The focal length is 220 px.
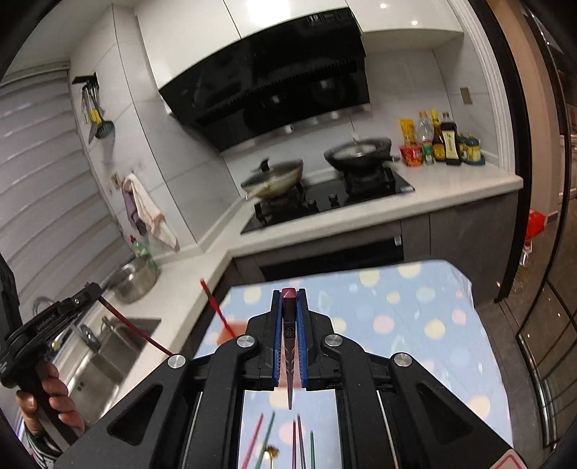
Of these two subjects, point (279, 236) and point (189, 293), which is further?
point (279, 236)

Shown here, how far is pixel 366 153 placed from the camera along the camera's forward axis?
2.628 ft

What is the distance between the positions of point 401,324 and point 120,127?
3.964 ft

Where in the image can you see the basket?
(240, 328)

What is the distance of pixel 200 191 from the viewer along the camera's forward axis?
1.011 m

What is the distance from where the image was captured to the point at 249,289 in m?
0.675

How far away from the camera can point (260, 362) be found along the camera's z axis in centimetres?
6.7

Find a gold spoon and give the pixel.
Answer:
(271, 451)

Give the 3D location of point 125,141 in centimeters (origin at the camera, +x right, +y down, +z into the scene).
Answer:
(-71.2, -43.8, 69.9)

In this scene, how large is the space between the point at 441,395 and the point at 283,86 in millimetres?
1102

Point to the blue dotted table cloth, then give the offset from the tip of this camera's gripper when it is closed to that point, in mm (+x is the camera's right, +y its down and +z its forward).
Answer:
[415, 307], offset (276, 107, 296)

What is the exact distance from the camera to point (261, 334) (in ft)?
0.272

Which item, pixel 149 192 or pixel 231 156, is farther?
pixel 231 156

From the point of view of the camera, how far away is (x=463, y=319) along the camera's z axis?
1.118 ft

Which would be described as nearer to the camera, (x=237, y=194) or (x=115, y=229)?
(x=115, y=229)

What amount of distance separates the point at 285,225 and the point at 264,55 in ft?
2.365

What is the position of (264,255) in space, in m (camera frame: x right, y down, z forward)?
(-0.101, 0.053, 0.893)

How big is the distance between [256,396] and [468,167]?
47.48 inches

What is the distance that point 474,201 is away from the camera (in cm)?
63.1

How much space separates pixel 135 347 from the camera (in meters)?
0.708
